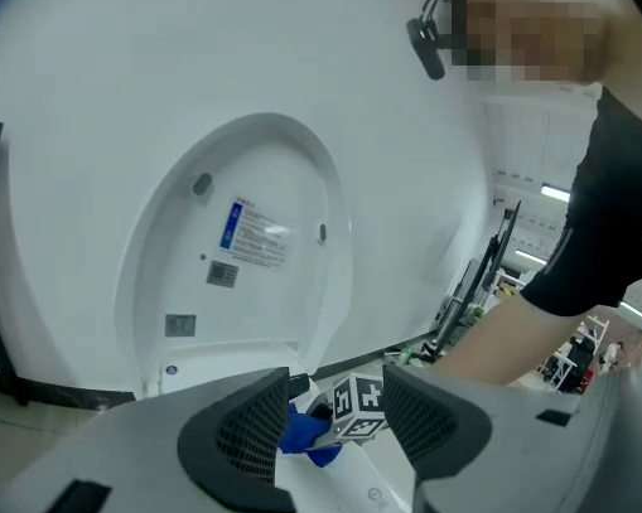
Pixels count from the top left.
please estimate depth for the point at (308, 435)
27.0cm

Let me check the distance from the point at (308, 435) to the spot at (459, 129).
140.7cm

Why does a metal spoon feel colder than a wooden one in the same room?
Metal conducts heat away from your hand faster than wood does.

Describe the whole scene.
A gripper with two dark, textured jaws is in front of a large, smooth white surface with a rounded recess that has labels inside. A blue item and a cube with black and white markers are near the jaws. On the right, a person's arm in a dark sleeve is visible, with a bright room behind it.

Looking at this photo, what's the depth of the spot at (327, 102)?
41.4cm

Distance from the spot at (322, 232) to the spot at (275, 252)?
13.0cm

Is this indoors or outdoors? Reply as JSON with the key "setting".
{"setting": "indoors"}

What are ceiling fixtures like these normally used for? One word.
Lighting

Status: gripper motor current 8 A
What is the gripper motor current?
The gripper motor current is 8 A.

